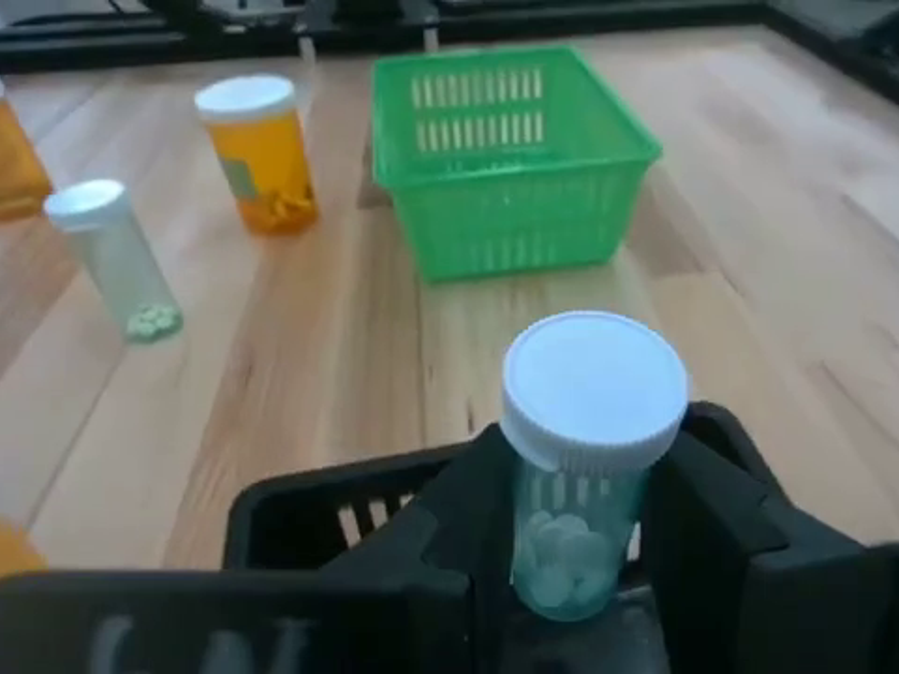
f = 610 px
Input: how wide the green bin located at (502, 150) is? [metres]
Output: Approximately 0.114 m
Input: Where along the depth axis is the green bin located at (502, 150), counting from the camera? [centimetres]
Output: Approximately 36.3 cm
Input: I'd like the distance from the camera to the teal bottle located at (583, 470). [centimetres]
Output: Approximately 8.4 cm
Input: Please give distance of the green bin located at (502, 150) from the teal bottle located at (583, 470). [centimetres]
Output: Approximately 30.9 cm
